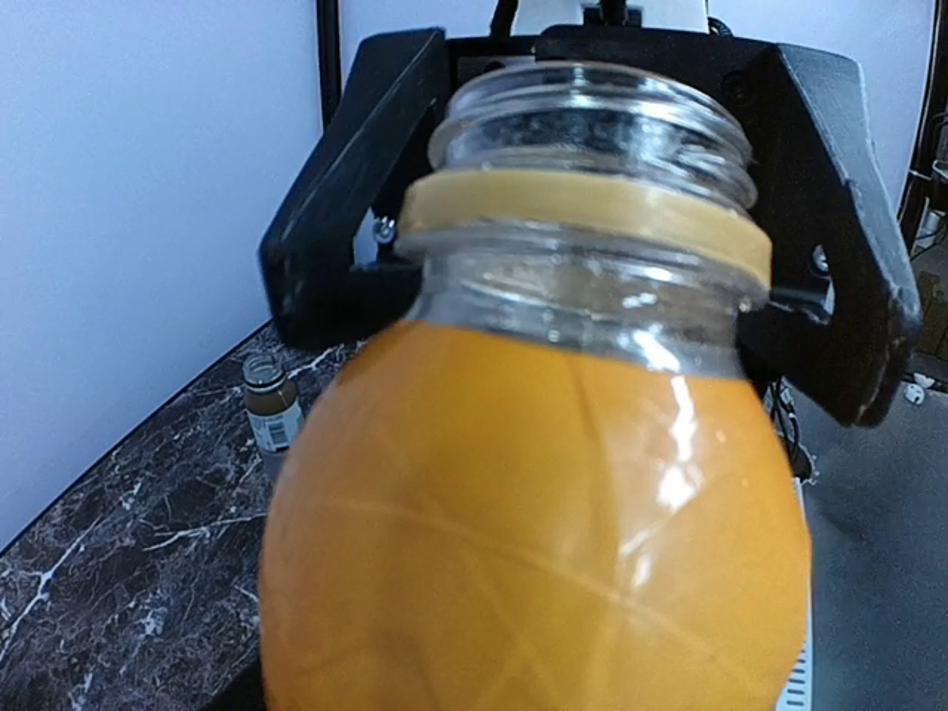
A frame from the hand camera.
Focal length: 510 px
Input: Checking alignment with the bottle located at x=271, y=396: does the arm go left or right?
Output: left
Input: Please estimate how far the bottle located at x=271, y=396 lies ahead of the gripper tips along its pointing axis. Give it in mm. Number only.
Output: 322
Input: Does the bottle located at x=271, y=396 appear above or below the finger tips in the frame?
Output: above
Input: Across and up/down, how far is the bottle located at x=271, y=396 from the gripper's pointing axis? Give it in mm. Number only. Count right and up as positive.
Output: -176, -123
